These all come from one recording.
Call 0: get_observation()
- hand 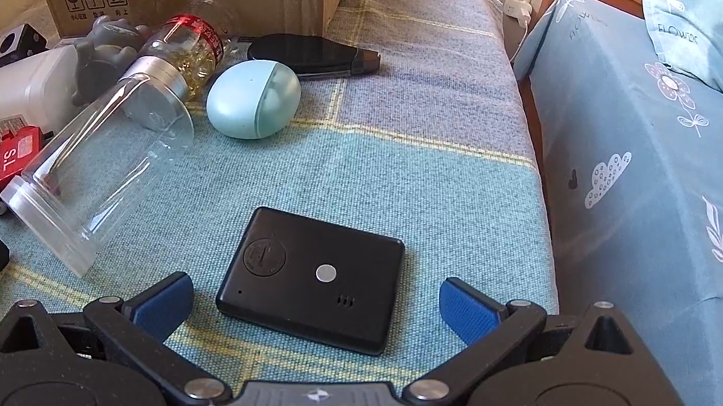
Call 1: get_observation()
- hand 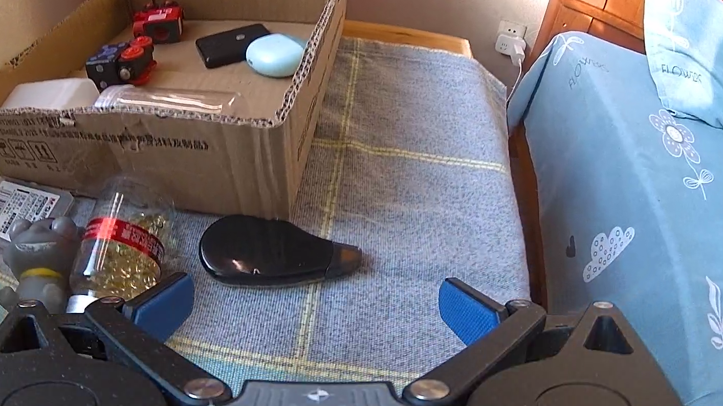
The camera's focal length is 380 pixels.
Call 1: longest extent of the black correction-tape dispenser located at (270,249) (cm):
8.8
